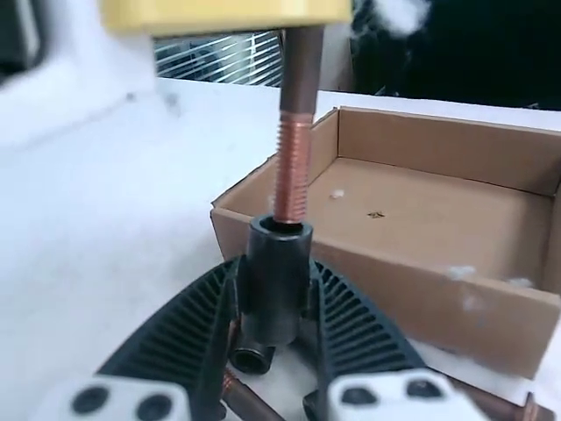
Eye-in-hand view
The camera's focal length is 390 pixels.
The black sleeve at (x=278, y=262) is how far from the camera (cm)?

11.8

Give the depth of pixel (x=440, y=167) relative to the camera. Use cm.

28.8

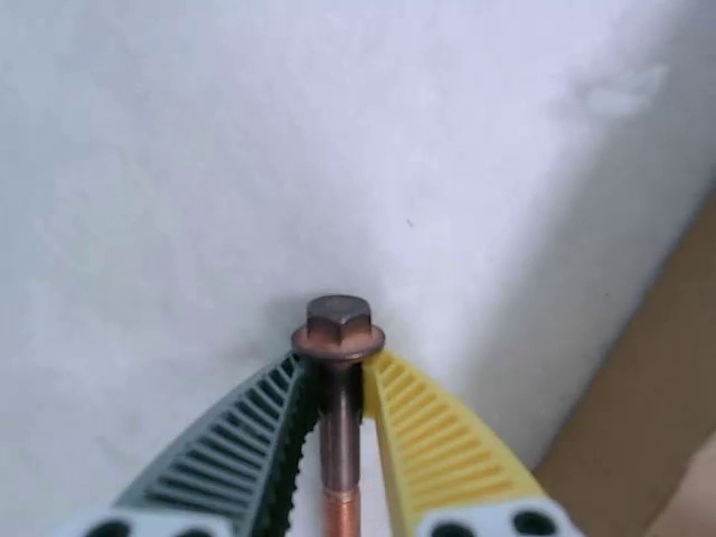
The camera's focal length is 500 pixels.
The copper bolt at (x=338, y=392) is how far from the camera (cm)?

12.0

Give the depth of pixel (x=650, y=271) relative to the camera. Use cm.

14.0

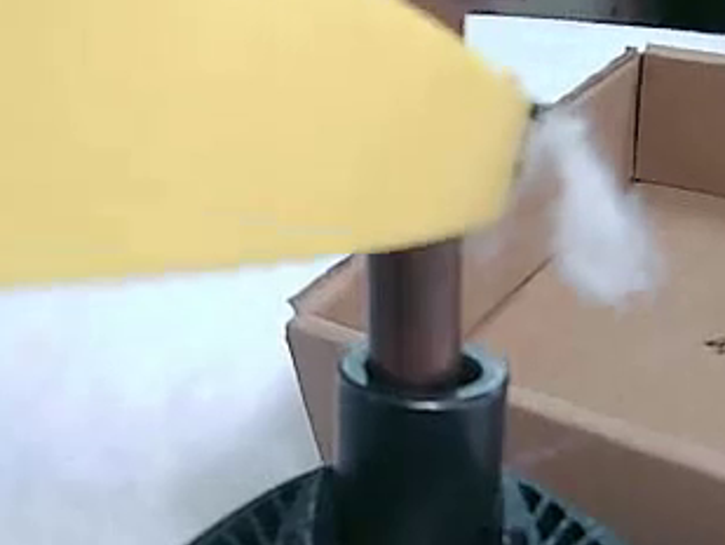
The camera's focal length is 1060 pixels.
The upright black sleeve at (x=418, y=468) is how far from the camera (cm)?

11.6

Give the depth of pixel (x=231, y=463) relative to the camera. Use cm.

24.8

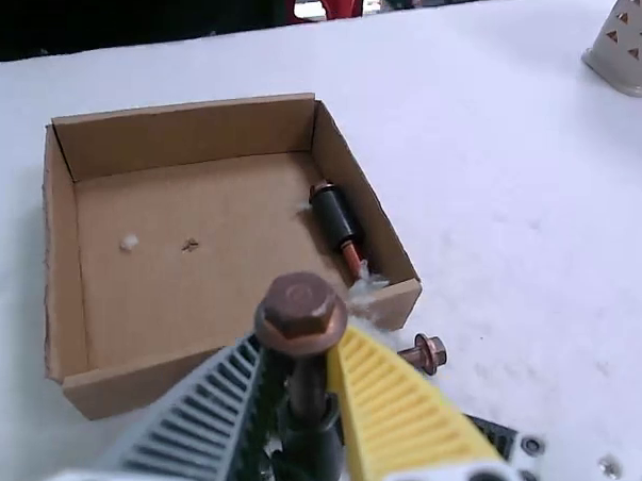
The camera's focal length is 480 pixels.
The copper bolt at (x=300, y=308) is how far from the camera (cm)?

11.5

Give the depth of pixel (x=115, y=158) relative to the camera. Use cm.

30.3

